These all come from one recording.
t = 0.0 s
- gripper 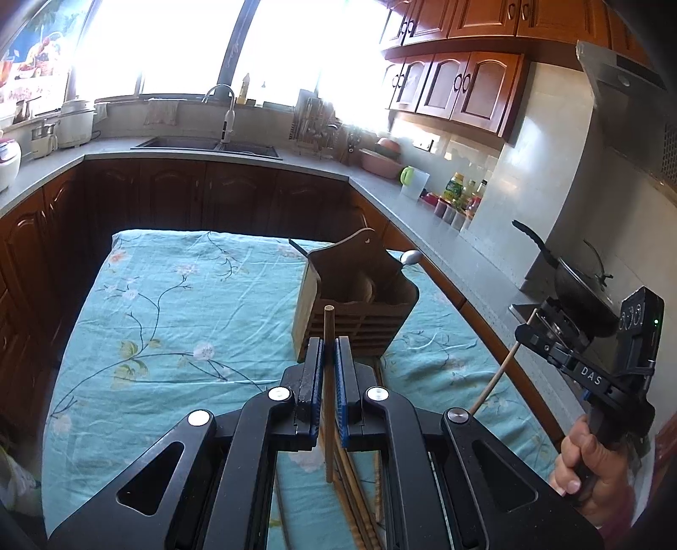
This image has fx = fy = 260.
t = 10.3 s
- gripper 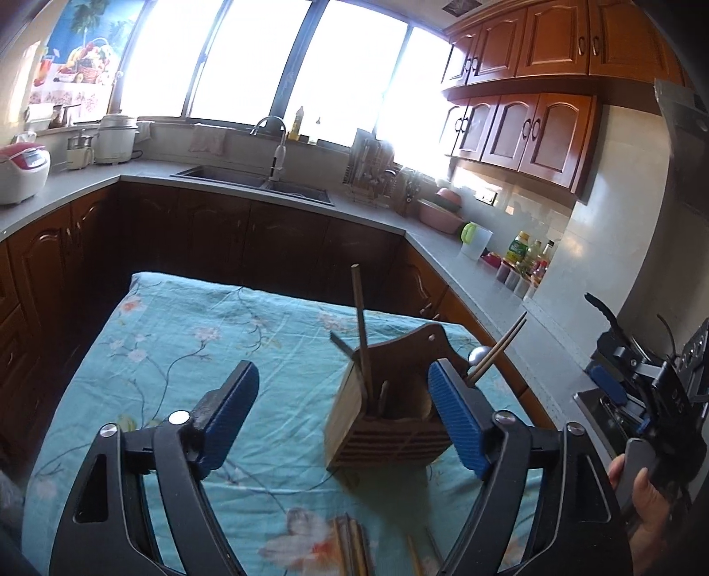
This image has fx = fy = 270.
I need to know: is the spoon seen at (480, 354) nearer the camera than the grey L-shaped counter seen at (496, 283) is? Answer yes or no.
yes

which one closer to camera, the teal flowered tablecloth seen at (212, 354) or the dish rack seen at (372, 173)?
The teal flowered tablecloth, I think.

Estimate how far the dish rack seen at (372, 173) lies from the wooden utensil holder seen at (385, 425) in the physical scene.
Somewhere around 142.5 cm.

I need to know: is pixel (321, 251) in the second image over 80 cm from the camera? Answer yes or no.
yes

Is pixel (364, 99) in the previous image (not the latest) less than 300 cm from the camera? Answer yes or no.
yes

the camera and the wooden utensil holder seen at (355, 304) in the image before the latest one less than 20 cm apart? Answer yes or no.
no

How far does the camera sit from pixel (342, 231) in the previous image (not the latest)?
Approximately 132.2 cm.

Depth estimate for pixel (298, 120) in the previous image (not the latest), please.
The camera is 135.1 cm from pixel (298, 120) in the previous image (not the latest).

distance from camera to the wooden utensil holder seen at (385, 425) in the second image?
22.3 cm.

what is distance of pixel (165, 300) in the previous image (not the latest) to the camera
35.8 cm from the camera.

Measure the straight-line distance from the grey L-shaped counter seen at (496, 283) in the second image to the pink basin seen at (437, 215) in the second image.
That's roughly 67.5 cm.

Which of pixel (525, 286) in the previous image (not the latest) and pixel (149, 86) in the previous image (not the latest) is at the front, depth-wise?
The closer one is pixel (525, 286) in the previous image (not the latest).

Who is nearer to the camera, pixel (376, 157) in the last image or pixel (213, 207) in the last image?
Pixel (213, 207) in the last image sits closer.

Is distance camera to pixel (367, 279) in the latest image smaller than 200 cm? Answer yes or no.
yes

